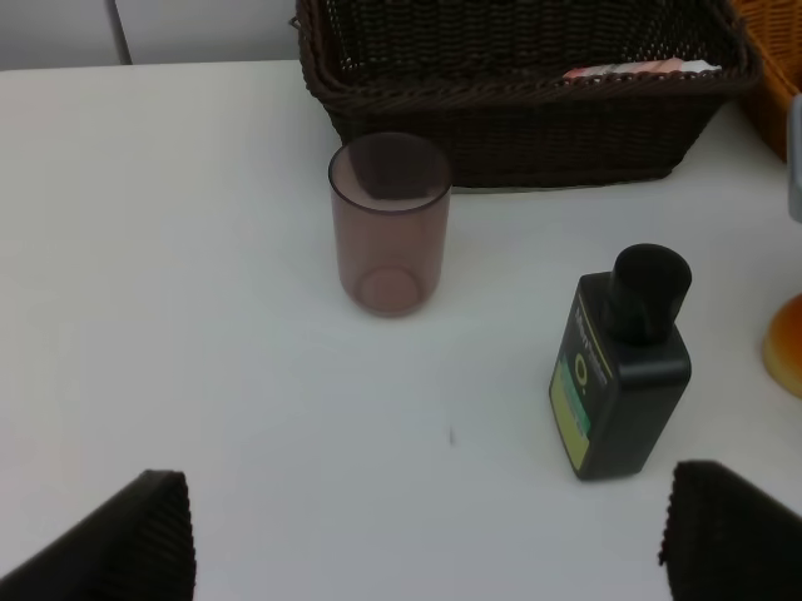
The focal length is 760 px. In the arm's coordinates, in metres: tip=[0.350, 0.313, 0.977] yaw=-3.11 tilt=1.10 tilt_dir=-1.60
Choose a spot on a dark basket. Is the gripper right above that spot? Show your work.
Dark basket: at (526, 132)
Going straight down, the gripper lands: below the image
Error right in the image ≈ 0.098 m
Error up in the image ≈ 0.347 m
Image right, in the arm's axes = (cos(yaw), sin(yaw)) = (cos(-3.11), sin(-3.11)) = (-1.000, -0.032)
Image up, in the arm's axes = (-sin(yaw), cos(yaw)) = (0.032, -1.000)
Move = error right × image right + error up × image up = 0.098 × (-1.000, -0.032) + 0.347 × (0.032, -1.000) = (-0.087, -0.350) m
Target = tip + move = (0.350, 0.313) + (-0.087, -0.350) = (0.263, -0.037) m
Length of the move = √((-0.087)² + (-0.350)²) = 0.361 m
Lined up (within 0.02 m)? 0.361 ≥ 0.02, so no
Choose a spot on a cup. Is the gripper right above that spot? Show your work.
Cup: at (390, 222)
Going straight down, the gripper lands: below the image
Error right in the image ≈ 0.007 m
Error up in the image ≈ 0.236 m
Image right, in the arm's axes = (cos(yaw), sin(yaw)) = (cos(-3.11), sin(-3.11)) = (-1.000, -0.032)
Image up, in the arm's axes = (-sin(yaw), cos(yaw)) = (0.032, -1.000)
Move = error right × image right + error up × image up = 0.007 × (-1.000, -0.032) + 0.236 × (0.032, -1.000) = (0.001, -0.236) m
Target = tip + move = (0.350, 0.313) + (0.001, -0.236) = (0.351, 0.077) m
Length of the move = √(0.001² + (-0.236)²) = 0.236 m
Lined up (within 0.02 m)? 0.236 ≥ 0.02, so no
